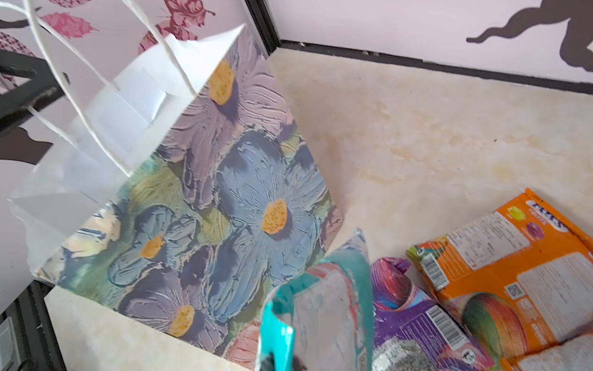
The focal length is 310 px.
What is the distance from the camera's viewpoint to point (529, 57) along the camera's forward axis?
1.550 feet

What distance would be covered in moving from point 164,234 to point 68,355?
417mm

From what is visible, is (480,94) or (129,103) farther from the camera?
(480,94)

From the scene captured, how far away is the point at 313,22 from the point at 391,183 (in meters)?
0.423

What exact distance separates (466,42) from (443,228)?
30.5cm

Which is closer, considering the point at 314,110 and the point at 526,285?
the point at 526,285

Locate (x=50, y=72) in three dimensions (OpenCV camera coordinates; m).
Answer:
(-0.201, -0.086, 0.246)

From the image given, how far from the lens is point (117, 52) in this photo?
1.908 feet

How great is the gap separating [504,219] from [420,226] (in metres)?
0.086

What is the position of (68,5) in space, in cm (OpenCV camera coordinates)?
(-38.1, -28.1, 50.8)

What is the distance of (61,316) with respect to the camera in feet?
1.689

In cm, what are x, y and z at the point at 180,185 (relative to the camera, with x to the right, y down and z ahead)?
(-8.3, 0.0, 21.6)

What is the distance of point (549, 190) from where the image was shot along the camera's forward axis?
14.37 inches

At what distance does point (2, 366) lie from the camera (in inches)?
19.39

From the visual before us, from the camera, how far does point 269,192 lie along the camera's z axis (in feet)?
0.990

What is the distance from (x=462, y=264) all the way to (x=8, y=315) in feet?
2.544

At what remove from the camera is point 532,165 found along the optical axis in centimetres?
38.8

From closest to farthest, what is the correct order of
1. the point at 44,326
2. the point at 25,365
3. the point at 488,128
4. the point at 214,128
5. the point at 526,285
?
the point at 214,128, the point at 526,285, the point at 488,128, the point at 25,365, the point at 44,326

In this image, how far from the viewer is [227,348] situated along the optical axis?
0.304 metres

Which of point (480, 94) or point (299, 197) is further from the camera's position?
point (480, 94)

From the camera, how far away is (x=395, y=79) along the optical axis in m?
0.556

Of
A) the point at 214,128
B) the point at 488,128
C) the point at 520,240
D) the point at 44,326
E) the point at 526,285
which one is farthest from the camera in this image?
the point at 44,326

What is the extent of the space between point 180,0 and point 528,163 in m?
0.654
